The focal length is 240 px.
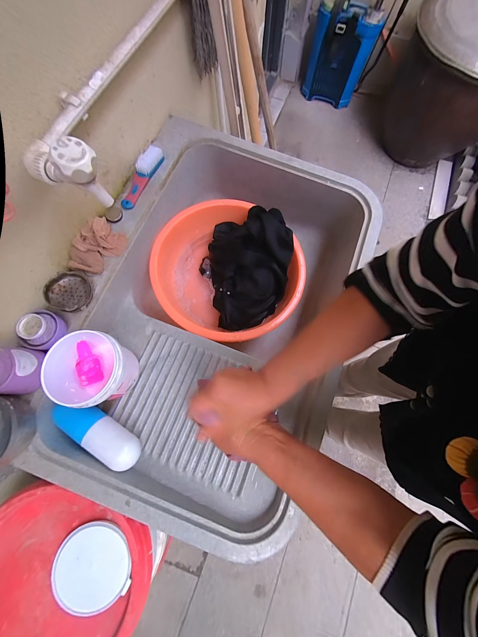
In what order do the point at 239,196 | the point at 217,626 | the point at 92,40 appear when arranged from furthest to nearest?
the point at 217,626 → the point at 239,196 → the point at 92,40

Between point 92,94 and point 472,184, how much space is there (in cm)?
194.5

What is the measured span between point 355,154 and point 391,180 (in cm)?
29.7

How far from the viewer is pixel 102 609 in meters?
0.389

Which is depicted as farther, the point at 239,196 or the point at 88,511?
the point at 239,196

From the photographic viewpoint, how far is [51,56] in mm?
337

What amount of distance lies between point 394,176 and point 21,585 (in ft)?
7.280

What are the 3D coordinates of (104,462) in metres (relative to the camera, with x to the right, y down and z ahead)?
(-0.232, 0.247, 0.419)

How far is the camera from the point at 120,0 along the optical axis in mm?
407

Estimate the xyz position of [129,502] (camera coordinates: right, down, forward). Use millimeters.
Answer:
(-175, 295, 390)

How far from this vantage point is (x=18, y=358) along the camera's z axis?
382mm

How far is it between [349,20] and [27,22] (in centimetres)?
197.0

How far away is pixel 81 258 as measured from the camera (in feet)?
1.543

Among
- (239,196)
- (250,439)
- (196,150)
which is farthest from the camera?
(239,196)

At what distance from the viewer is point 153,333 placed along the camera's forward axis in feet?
1.784

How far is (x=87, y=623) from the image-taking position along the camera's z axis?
1.265ft

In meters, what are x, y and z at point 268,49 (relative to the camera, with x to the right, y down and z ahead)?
(0.194, -1.771, 1.603)

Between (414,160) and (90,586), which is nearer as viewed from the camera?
(90,586)

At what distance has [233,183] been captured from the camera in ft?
2.338

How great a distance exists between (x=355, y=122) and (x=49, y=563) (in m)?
2.525

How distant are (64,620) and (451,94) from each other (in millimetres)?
2047

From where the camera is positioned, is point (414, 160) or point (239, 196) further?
point (414, 160)

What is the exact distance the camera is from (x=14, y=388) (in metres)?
0.382
